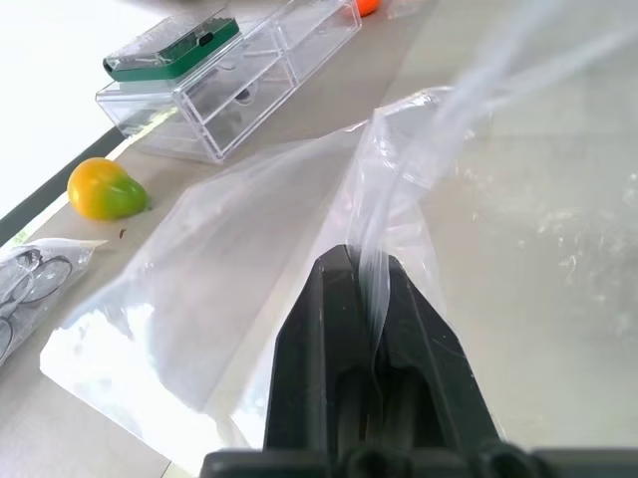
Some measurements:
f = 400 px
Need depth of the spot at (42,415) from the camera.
I'd say 0.240 m.
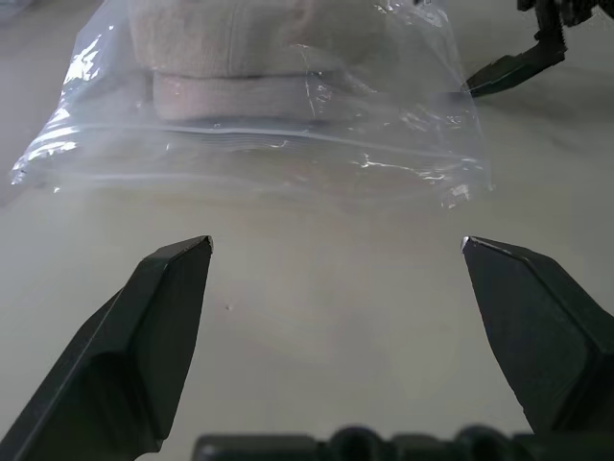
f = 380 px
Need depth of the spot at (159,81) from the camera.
I'd say 0.234 m.
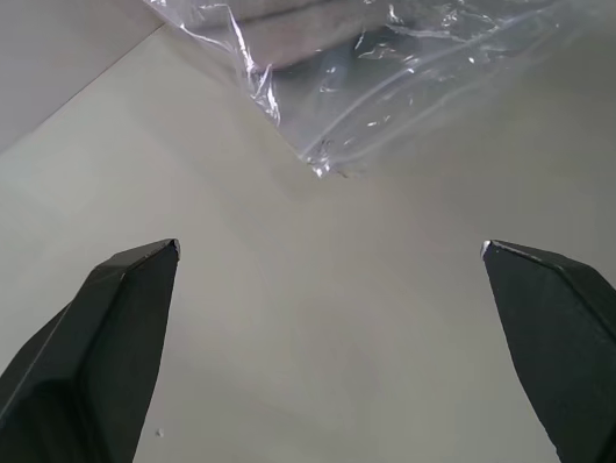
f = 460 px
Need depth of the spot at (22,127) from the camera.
I'd say 0.233 m.
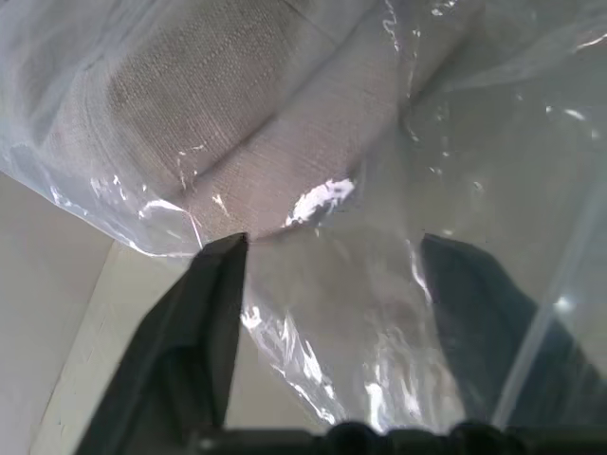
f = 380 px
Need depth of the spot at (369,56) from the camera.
I'd say 0.116 m.
